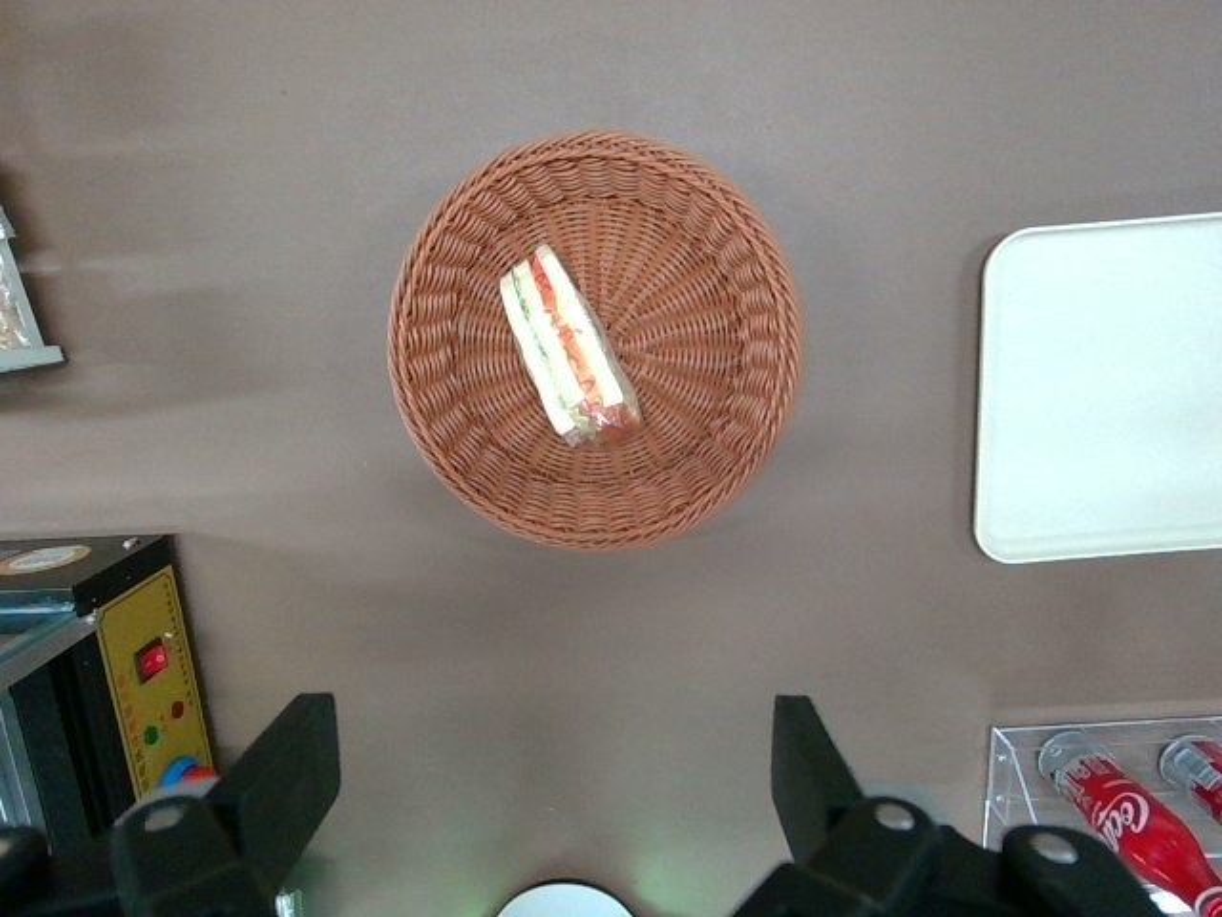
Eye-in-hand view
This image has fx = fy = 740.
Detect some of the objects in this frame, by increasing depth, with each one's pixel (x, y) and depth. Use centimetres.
- wrapped sandwich: [583, 390]; 46.3 cm
- black and yellow machine: [102, 705]; 52.5 cm
- round wicker basket: [694, 293]; 55.2 cm
- white plastic holder: [18, 319]; 55.3 cm
- red Coca-Cola bottle: [1135, 824]; 56.0 cm
- white rectangular tray: [1100, 419]; 58.5 cm

